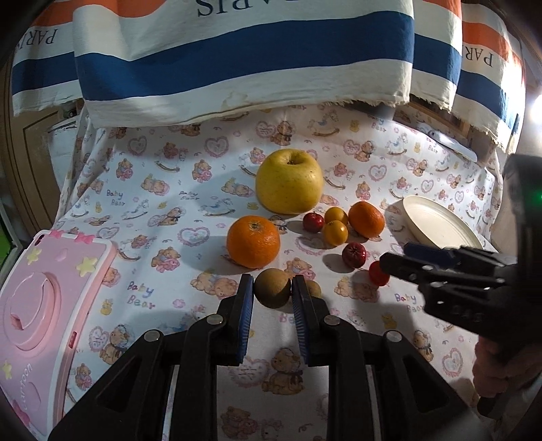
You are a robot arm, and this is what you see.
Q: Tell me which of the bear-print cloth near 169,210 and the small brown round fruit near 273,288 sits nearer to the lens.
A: the small brown round fruit
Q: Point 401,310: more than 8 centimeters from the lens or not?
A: yes
